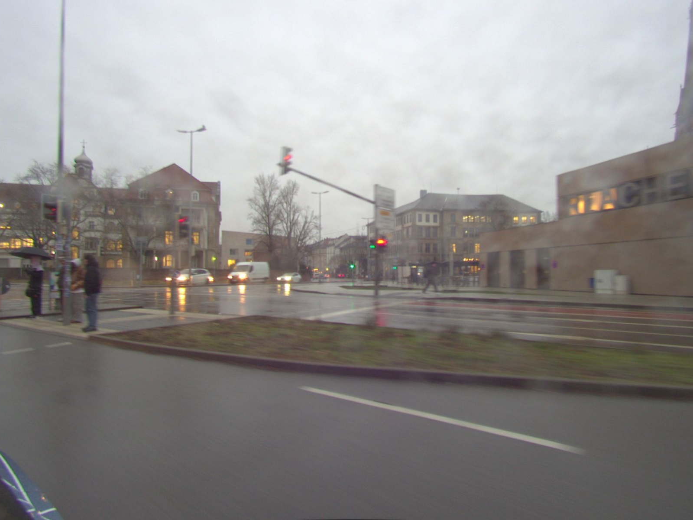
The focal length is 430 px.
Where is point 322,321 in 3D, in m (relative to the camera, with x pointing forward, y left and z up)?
(11.35, 0.63, -1.56)

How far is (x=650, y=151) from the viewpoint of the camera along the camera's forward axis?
22198mm

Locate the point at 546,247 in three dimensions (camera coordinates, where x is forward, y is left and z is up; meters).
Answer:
(29.38, -13.71, 0.82)

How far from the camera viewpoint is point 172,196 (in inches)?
2936

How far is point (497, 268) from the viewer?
1390 inches

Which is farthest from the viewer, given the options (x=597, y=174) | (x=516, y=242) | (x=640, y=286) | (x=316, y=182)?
(x=516, y=242)

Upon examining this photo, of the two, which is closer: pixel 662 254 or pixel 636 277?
pixel 662 254

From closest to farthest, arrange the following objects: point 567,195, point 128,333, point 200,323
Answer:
1. point 128,333
2. point 200,323
3. point 567,195

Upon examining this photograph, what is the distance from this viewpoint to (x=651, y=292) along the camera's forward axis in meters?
22.1

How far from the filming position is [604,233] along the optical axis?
2493cm

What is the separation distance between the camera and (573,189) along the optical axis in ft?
88.6

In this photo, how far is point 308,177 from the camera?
774 inches

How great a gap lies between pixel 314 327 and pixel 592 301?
13.9 meters

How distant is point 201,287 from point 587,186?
28.4 metres

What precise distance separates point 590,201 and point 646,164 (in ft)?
13.8

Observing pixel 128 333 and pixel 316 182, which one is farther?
pixel 316 182

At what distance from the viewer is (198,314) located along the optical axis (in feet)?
47.8

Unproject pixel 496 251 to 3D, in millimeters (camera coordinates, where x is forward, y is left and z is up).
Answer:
(34757, -12150, 676)

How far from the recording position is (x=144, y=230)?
243 ft

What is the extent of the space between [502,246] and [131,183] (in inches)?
2499

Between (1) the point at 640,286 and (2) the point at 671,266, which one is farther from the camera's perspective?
(1) the point at 640,286

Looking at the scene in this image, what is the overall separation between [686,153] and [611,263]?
6.63 metres

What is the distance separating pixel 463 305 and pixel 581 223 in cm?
1452
